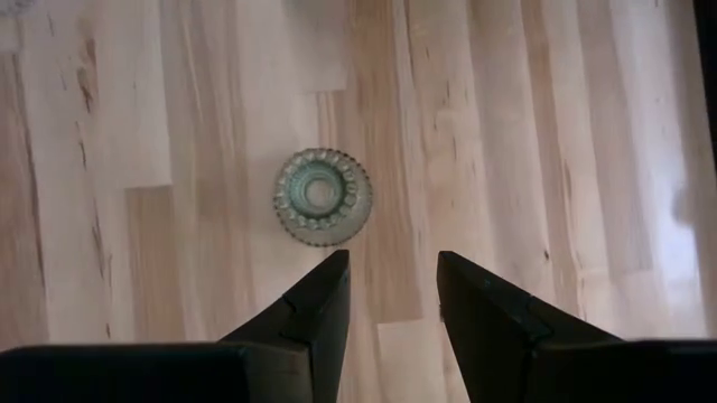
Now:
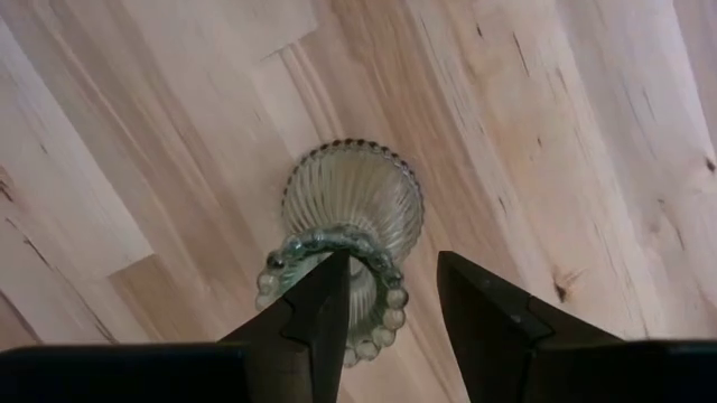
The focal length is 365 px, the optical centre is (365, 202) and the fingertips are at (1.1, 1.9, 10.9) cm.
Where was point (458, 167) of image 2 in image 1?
[399, 202]
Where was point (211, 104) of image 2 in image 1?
[261, 104]
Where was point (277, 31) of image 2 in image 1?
[319, 81]
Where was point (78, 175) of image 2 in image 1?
[148, 112]
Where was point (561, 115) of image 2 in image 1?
[469, 194]
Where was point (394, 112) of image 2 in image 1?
[372, 154]
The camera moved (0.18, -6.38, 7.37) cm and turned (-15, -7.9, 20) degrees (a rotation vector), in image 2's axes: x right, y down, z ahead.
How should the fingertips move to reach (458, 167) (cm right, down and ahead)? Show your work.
Same point in image 1: (399, 202)
Lens distortion: small
With the camera's turn undone = (399, 202) rotated by (15, 7.9, -20) degrees = (433, 83)
Disparity in y = 83 − 167 = -84 px
Pixels from centre = 83 − 202 = -119 px
Depth = (focal length × move down − pixels from centre × move ahead) / disparity = (365 × (-6.38) − (-119) × 7.37) / (-84) = (-2328.7 − (-877.03)) / (-84) = -1451.67 / (-84) = 17.3 cm
Right of the camera = (x − centre x) × depth / focal length = (458 − 365) × 17.3 / 365 = 4.4 cm
Down from the camera = (y − centre y) × depth / focal length = (167 − 202) × 17.3 / 365 = -1.7 cm
From the fingertips = (right, down, depth) − fingertips = (4.4, -1.7, 17.3) − (1.1, 1.9, 10.9) = (3.3, -3.6, 6.4) cm
Would closing now pinch that exact spot? no
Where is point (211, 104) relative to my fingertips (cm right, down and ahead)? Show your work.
Same point in image 1: (261, 104)
Lens distortion: small
With the camera's turn undone = (261, 104) rotated by (15, 7.9, -20) degrees = (260, 37)
Disparity in y = 37 − 104 = -67 px
Pixels from centre = 37 − 202 = -165 px
Depth = (focal length × move down − pixels from centre × move ahead) / disparity = (365 × (-6.38) − (-165) × 7.37) / (-67) = (-2328.7 − (-1216.05)) / (-67) = -1112.65 / (-67) = 16.6 cm
Right of the camera = (x − centre x) × depth / focal length = (211 − 365) × 16.6 / 365 = -7.0 cm
Down from the camera = (y − centre y) × depth / focal length = (104 − 202) × 16.6 / 365 = -4.5 cm
From the fingertips = (right, down, depth) − fingertips = (-7.0, -4.5, 16.6) − (1.1, 1.9, 10.9) = (-8.1, -6.4, 5.7) cm
Would closing now pinch that exact spot? no
